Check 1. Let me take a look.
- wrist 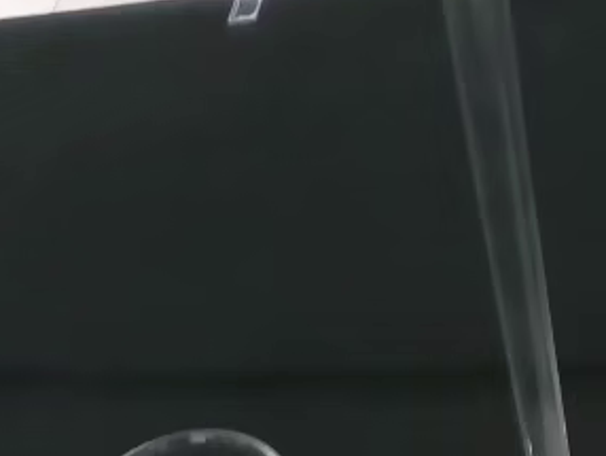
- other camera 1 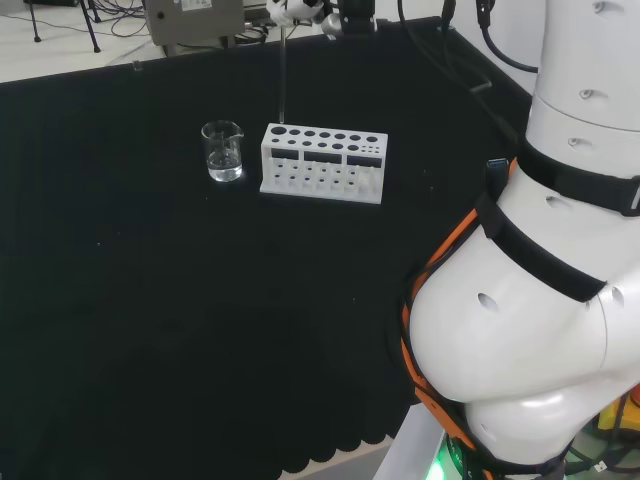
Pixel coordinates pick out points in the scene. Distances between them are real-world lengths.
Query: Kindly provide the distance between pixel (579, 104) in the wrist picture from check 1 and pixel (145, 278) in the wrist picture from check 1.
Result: 9.0 inches.
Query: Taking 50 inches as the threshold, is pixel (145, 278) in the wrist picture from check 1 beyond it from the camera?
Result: No.
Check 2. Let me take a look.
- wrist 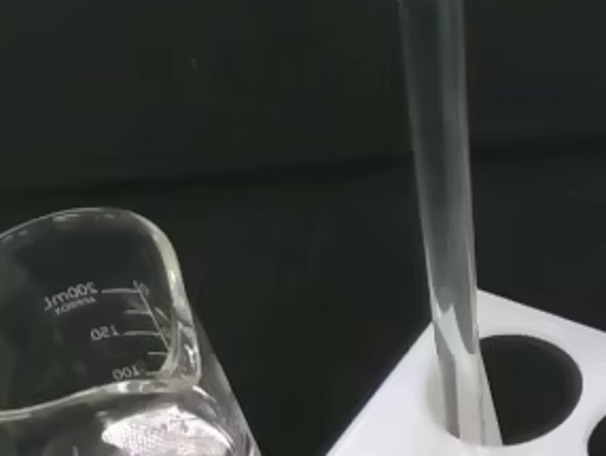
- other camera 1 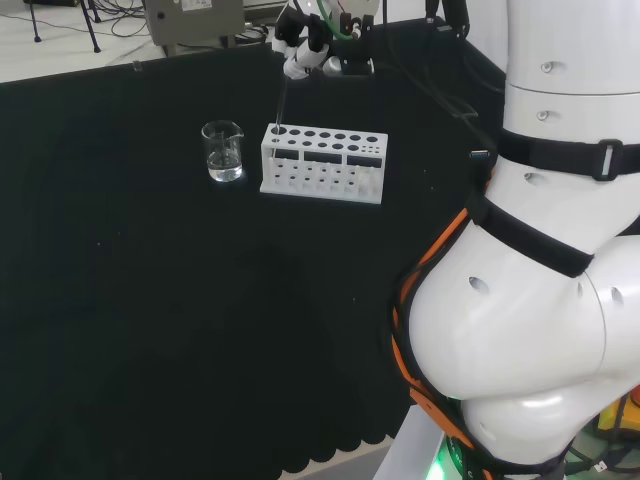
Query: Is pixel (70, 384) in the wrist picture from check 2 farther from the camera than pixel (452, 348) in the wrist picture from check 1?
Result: No.
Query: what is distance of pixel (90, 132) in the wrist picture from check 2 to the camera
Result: 20.4 inches.
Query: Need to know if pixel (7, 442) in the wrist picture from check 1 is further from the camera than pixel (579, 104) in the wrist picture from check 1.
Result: No.
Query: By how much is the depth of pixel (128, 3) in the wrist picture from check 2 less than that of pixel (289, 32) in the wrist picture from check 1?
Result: 7.2 inches.
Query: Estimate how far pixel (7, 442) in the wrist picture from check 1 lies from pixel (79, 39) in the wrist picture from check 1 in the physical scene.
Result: 13.7 inches.
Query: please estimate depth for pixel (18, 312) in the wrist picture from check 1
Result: 24.0 inches.
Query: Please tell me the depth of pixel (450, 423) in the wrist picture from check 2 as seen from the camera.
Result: 10.1 inches.
